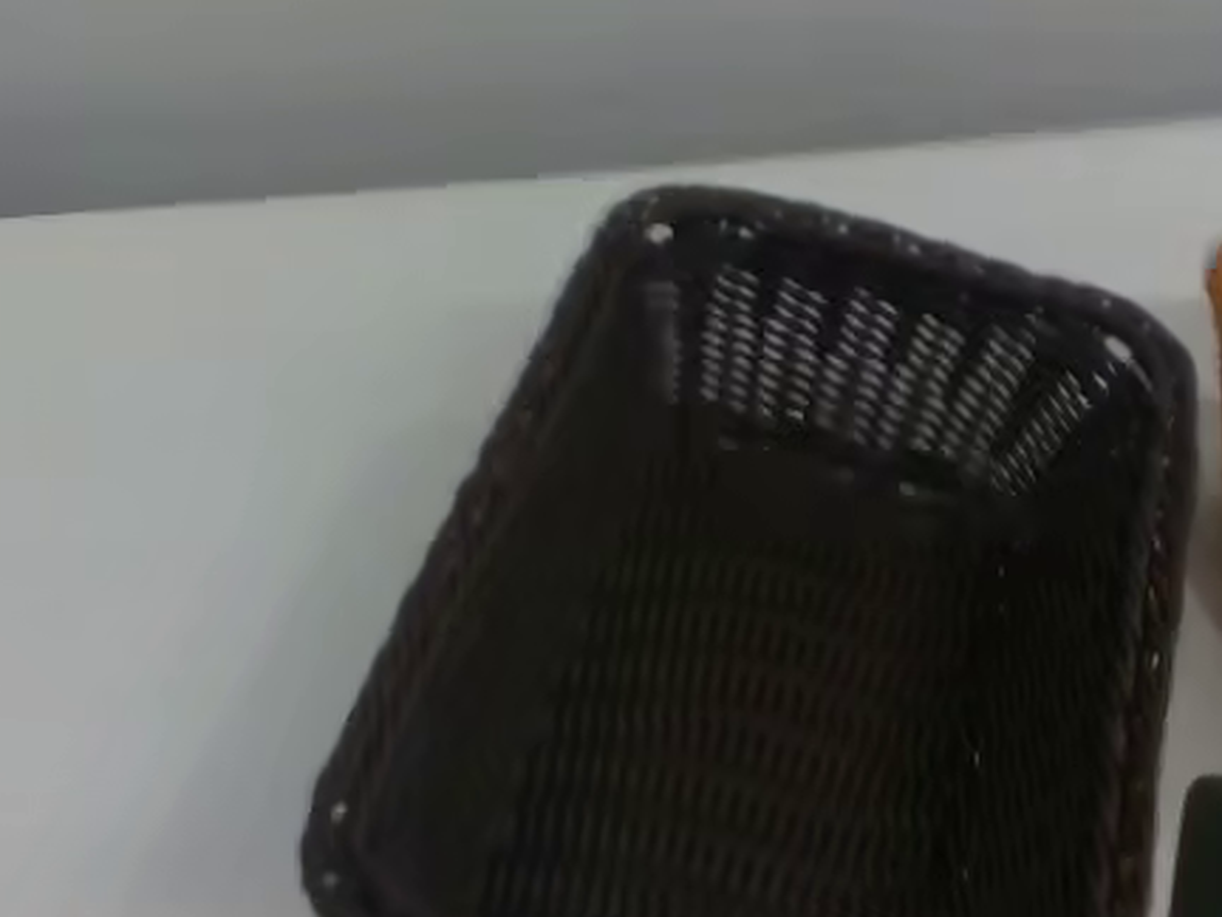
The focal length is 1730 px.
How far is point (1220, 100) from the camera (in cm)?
92.8
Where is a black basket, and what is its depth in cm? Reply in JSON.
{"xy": [770, 666], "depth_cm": 57.9}
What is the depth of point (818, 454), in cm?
64.2
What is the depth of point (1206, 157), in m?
0.840
